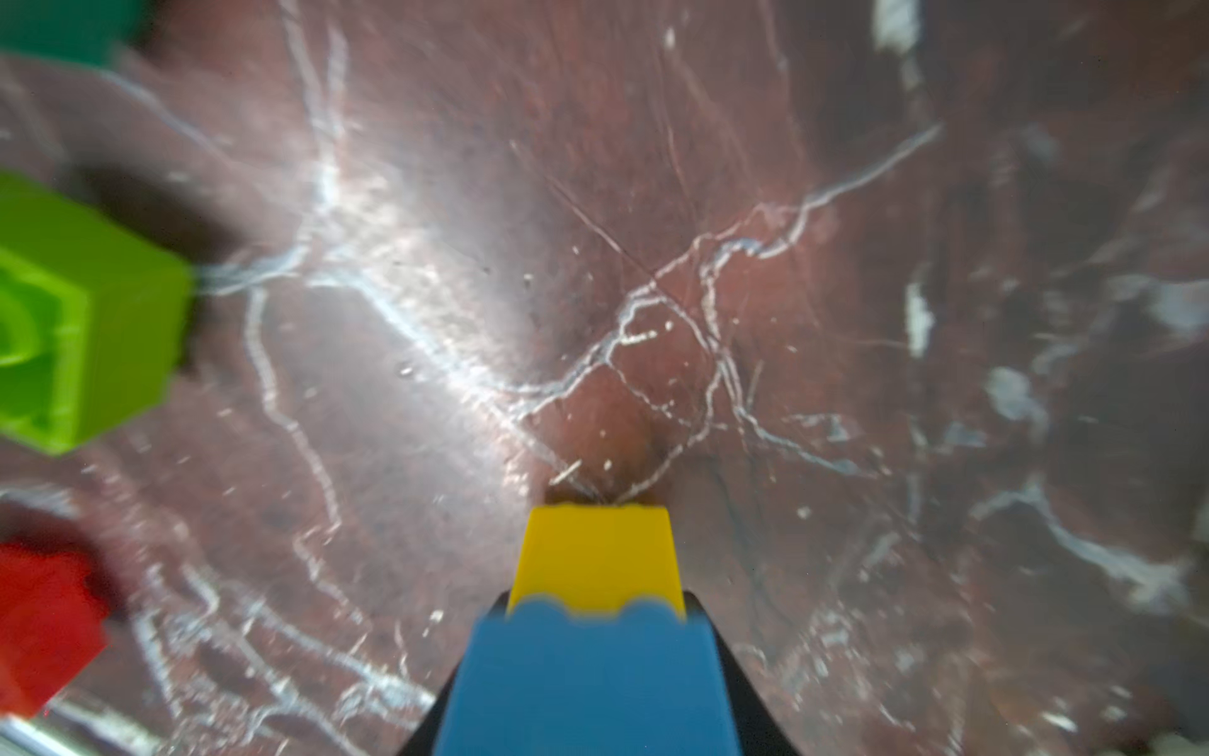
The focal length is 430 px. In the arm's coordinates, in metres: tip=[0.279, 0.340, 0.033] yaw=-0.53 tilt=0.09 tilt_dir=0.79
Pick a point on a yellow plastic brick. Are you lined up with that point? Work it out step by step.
Yellow plastic brick: at (589, 562)
Spot straight below the gripper: (596, 555)
Error right in the image: about -0.002 m
Error up in the image: about 0.016 m
Image right, in the arm's axes = (cos(yaw), sin(yaw)) = (cos(-0.53), sin(-0.53)) = (0.863, -0.506)
Image up, in the arm's axes = (-sin(yaw), cos(yaw)) = (0.506, 0.863)
Move = error right * image right + error up * image up = -0.002 * (0.863, -0.506) + 0.016 * (0.506, 0.863) = (0.006, 0.015) m
Goal = tip + move = (0.279, 0.340) + (0.006, 0.015) = (0.285, 0.355) m
Distance to move = sqrt(0.006^2 + 0.015^2) = 0.016 m
Lined up (within 0.02 m)? 0.016 < 0.02, so yes
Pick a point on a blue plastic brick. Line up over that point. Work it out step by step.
Blue plastic brick: at (522, 673)
Spot straight below the gripper: (596, 555)
Error right in the image: about -0.012 m
Error up in the image: about 0.020 m (measured in the arm's xy plane; from this camera angle, the point appears below the landing spot)
Image right, in the arm's axes = (cos(yaw), sin(yaw)) = (cos(-0.53), sin(-0.53)) = (0.863, -0.506)
Image up, in the arm's axes = (-sin(yaw), cos(yaw)) = (0.506, 0.863)
Move = error right * image right + error up * image up = -0.012 * (0.863, -0.506) + 0.020 * (0.506, 0.863) = (0.000, 0.023) m
Goal = tip + move = (0.279, 0.340) + (0.000, 0.023) = (0.279, 0.363) m
Distance to move = sqrt(0.000^2 + 0.023^2) = 0.023 m
Lined up before the move (within 0.02 m)? 0.023 >= 0.02, so no
